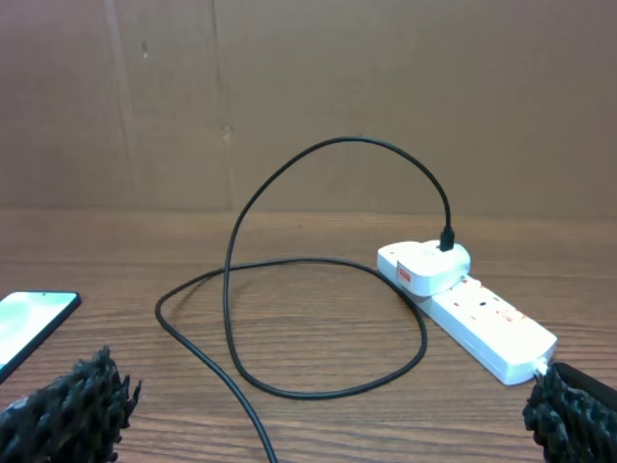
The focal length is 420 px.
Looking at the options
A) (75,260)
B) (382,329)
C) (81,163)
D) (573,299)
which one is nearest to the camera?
(382,329)

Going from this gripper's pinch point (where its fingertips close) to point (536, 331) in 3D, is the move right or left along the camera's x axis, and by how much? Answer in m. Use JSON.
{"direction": "right", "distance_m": 0.184}

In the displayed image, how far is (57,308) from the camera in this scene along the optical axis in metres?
0.42

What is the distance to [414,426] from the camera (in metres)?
0.29

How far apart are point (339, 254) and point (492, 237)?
0.21m

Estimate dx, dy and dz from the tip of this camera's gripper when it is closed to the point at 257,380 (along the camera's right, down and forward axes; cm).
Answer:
(-4.7, 8.5, 24.5)

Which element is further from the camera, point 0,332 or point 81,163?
point 81,163

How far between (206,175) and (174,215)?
7.7 cm

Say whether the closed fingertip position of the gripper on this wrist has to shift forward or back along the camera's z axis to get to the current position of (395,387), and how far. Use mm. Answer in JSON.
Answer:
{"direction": "forward", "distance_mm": 228}

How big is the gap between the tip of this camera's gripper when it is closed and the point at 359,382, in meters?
0.25

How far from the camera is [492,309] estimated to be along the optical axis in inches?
14.30

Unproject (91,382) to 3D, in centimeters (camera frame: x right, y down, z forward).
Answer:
(-4.2, 2.9, 8.3)

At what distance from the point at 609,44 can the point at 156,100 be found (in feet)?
2.00

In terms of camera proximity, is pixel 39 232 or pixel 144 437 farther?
pixel 39 232

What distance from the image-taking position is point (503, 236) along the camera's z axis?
54.8 centimetres

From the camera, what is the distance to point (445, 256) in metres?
0.39

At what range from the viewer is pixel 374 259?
0.51m

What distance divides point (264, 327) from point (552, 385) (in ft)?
1.08

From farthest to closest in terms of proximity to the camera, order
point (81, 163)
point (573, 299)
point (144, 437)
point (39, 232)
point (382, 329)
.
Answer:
point (81, 163) > point (39, 232) > point (573, 299) > point (382, 329) > point (144, 437)

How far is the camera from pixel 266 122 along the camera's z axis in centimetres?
59.4

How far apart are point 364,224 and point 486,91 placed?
244mm

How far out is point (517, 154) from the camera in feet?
1.88

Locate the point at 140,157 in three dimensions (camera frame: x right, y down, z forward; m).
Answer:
(-0.247, -0.109, 0.636)

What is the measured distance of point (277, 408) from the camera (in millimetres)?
313

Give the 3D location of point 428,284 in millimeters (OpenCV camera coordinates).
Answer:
(112, 50, 380)

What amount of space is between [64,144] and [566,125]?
0.72m
